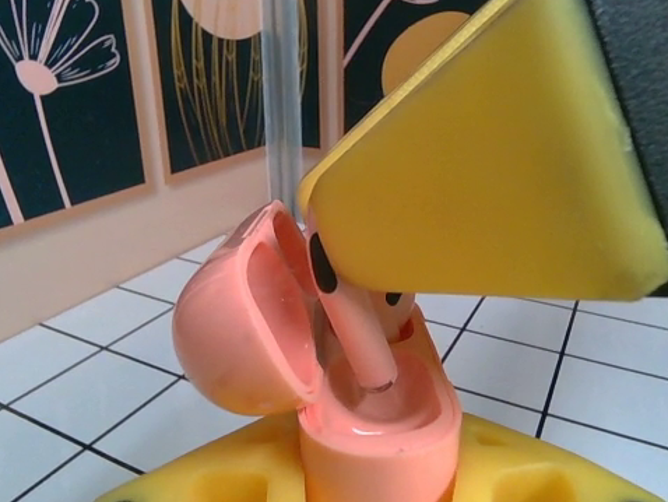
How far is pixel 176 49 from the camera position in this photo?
2.275 feet

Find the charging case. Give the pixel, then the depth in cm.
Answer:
[378, 463], 6.3 cm

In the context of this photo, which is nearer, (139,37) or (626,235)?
(626,235)

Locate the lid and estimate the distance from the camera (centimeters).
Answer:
[245,323], 6.4 centimeters

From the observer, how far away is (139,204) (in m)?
0.685

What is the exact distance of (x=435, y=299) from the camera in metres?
0.636

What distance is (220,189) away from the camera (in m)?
0.814

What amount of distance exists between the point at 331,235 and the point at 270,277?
0.016 meters

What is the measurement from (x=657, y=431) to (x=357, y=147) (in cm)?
46.9

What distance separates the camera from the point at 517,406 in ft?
1.506

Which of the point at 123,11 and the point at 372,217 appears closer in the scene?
the point at 372,217

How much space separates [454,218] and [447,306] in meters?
0.577

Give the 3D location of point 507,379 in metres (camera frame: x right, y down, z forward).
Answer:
(0.158, 0.116, 0.494)

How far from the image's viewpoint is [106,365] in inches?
20.61

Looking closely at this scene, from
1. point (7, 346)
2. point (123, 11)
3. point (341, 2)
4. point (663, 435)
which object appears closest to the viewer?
point (663, 435)

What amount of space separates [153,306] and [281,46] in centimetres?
44.5

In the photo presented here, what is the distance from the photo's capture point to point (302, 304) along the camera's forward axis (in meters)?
0.087

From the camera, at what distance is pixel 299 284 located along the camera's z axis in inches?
3.61

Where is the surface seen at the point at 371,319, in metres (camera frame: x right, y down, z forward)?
(0.005, 0.009, 0.075)
